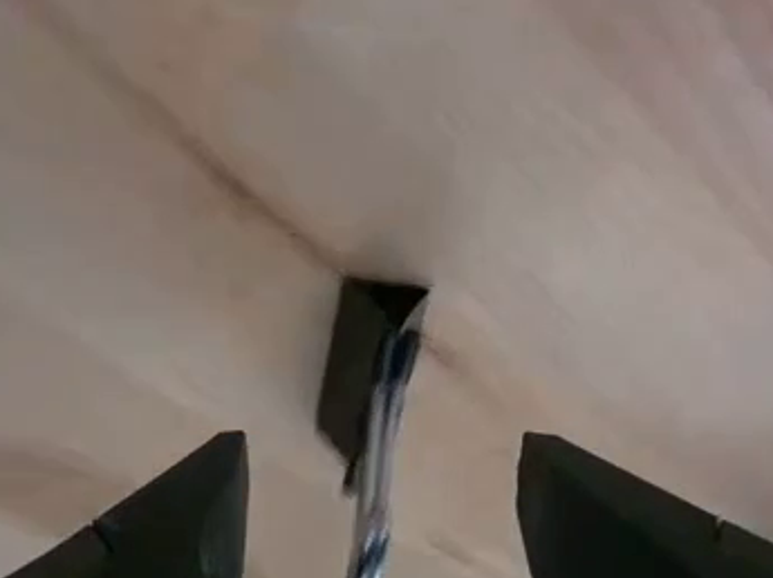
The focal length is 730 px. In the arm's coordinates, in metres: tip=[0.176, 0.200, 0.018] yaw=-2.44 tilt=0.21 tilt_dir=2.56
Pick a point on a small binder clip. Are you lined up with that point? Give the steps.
Small binder clip: at (368, 431)
Spot straight below the gripper: (379, 375)
Error right in the picture ~ -0.001 m
Error up in the picture ~ -0.011 m
Picture right, in the arm's axes = (cos(yaw), sin(yaw)) = (cos(-2.44), sin(-2.44)) = (-0.764, -0.645)
Picture up, in the arm's axes = (-sin(yaw), cos(yaw)) = (0.645, -0.764)
Move = error right * picture right + error up * picture up = -0.001 * (-0.764, -0.645) + (-0.011) * (0.645, -0.764) = (-0.006, 0.009) m
Goal = tip + move = (0.176, 0.200) + (-0.006, 0.009) = (0.170, 0.209) m
Distance to move = sqrt((-0.006)**2 + 0.009**2) = 0.011 m
Lined up (within 0.02 m)? 0.011 < 0.02, so yes
